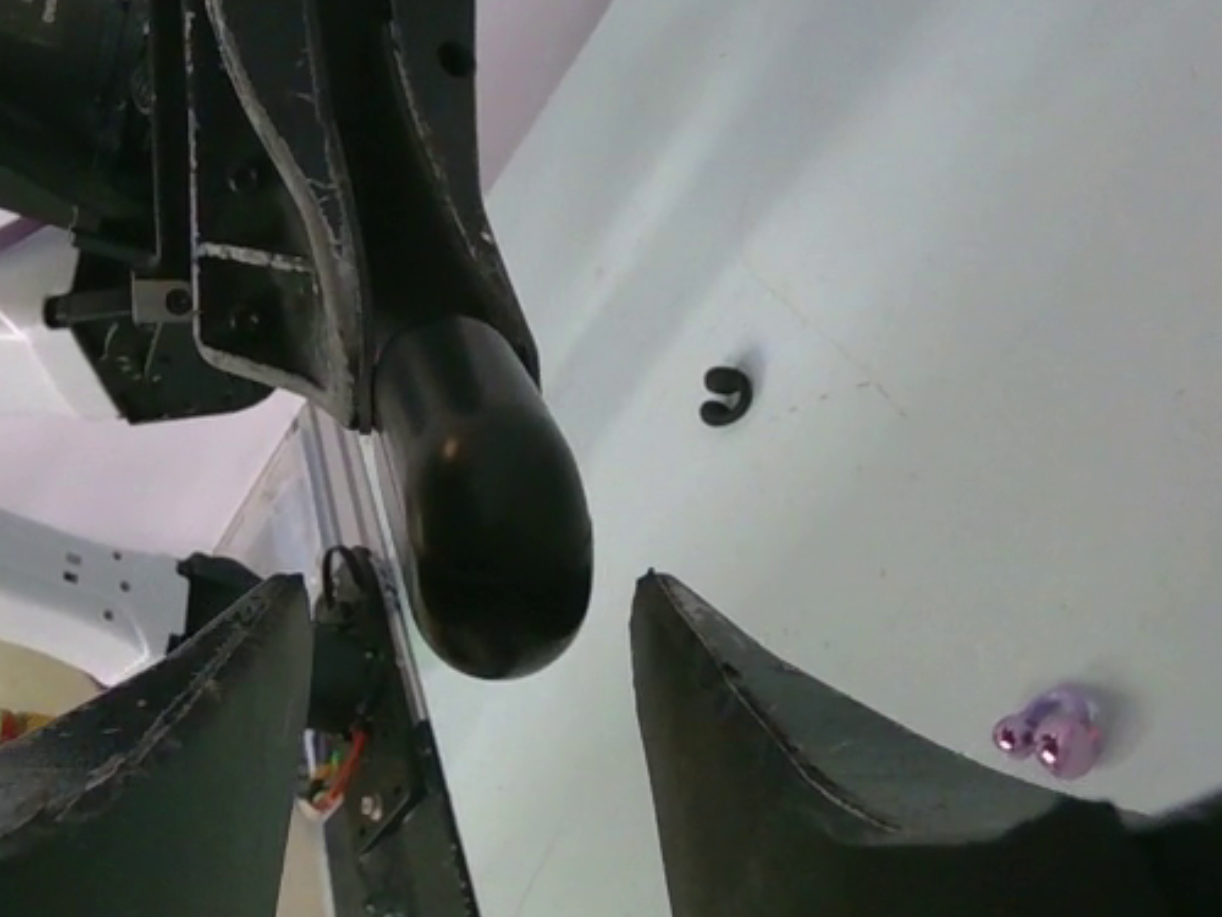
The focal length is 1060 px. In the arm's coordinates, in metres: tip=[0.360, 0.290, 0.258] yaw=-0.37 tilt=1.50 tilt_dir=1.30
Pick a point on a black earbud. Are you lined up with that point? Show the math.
Black earbud: pixel (729, 382)
Going straight down, the gripper lands at: (1216, 840)
Offset right in the image ≈ -0.119 m
Offset up in the image ≈ 0.216 m
Image right, in the arm's axes = (cos(yaw), sin(yaw)) = (cos(-0.37), sin(-0.37)) = (0.932, -0.362)
Image up, in the arm's axes = (-sin(yaw), cos(yaw)) = (0.362, 0.932)
Move = offset right · image right + offset up · image up = -0.119 · (0.932, -0.362) + 0.216 · (0.362, 0.932) = (-0.033, 0.244) m
Goal = tip + move = (0.360, 0.290) + (-0.033, 0.244) = (0.327, 0.534) m
Distance to move = √((-0.033)² + 0.244²) = 0.246 m
Lined up (within 0.02 m)? 0.246 ≥ 0.02, so no
